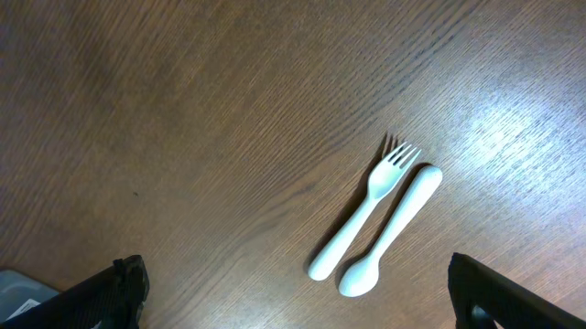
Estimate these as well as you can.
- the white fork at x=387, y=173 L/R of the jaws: Right.
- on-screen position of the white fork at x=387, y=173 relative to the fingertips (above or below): Above.
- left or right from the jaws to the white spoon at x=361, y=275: Right.
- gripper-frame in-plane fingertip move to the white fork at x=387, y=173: Right by 8.2 cm, down by 4.2 cm.
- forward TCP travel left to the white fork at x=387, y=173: 15.7 cm.
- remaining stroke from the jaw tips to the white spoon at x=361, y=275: 14.8 cm.
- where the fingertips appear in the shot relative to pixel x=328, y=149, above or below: Below.
